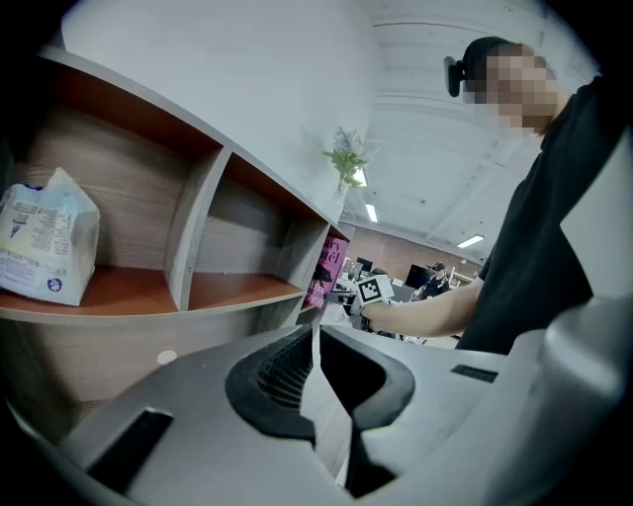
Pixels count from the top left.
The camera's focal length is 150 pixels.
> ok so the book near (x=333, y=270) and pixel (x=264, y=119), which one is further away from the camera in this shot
the book near (x=333, y=270)
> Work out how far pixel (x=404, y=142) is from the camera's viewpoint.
~1590 mm
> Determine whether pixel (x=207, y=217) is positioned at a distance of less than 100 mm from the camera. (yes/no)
no
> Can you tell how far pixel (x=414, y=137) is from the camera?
~1428 mm
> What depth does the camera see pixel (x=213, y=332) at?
~329 mm
